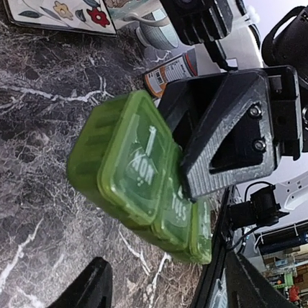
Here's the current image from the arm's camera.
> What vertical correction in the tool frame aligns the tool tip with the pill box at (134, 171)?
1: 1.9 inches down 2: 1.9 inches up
2
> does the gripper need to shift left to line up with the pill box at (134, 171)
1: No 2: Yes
2
